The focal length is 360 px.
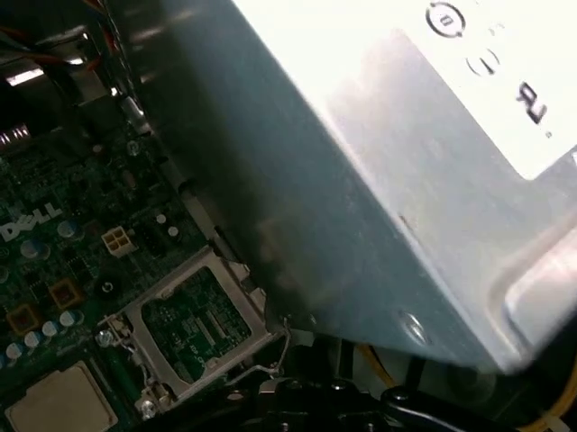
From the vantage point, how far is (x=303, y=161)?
55mm

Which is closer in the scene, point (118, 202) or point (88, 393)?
point (88, 393)

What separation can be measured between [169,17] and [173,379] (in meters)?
0.141

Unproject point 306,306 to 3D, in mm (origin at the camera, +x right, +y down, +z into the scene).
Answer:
(6, 26, 108)

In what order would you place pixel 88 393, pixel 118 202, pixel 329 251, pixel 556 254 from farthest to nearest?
pixel 118 202 → pixel 88 393 → pixel 329 251 → pixel 556 254

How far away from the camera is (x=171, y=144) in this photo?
17.1 cm

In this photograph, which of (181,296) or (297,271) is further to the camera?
(181,296)

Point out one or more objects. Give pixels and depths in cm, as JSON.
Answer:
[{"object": "big grey power-supply box", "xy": [407, 181], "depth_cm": 4.5}, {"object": "cpu", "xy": [59, 404], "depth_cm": 14.5}]

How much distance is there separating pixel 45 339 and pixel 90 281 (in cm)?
2.9

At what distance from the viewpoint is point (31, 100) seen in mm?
152

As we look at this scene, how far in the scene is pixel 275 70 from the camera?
0.047 metres

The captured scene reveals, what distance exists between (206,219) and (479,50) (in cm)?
15.1

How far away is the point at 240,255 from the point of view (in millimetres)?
167

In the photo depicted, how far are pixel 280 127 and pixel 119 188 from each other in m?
0.147

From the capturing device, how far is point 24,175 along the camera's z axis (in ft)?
0.560

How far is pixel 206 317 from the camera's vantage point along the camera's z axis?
169 millimetres

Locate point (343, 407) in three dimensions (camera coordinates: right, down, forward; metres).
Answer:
(0.015, 0.050, 0.095)

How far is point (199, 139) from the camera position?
11.1 centimetres
